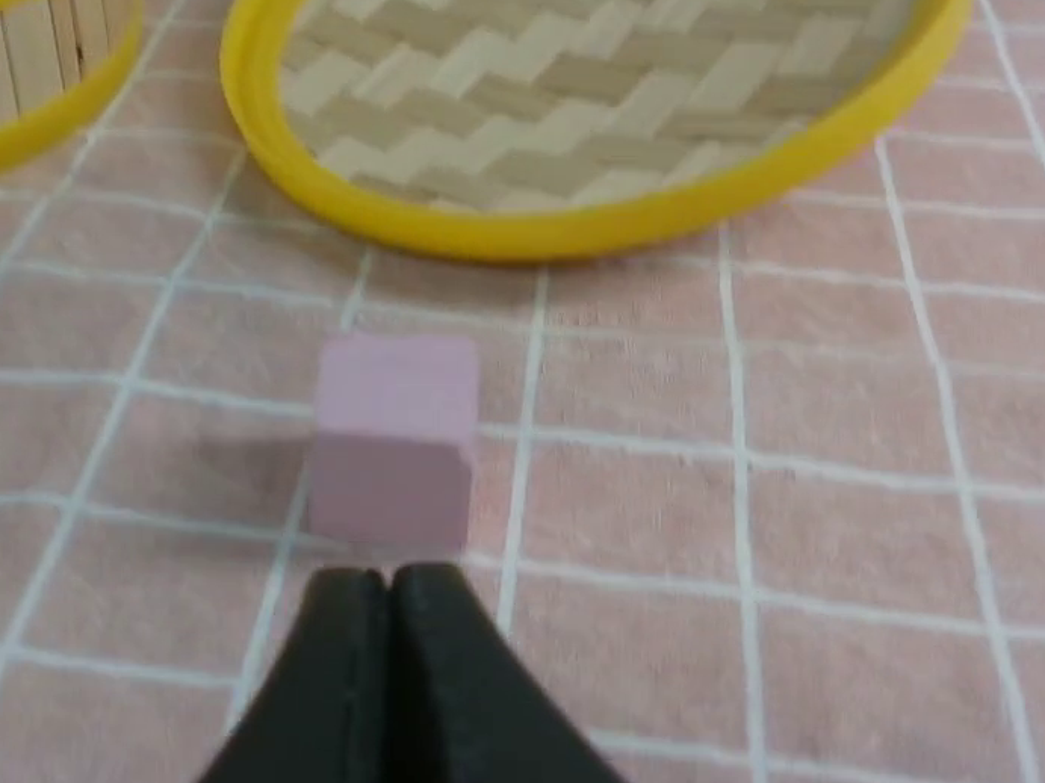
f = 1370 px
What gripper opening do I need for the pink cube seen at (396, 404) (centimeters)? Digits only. 3.2
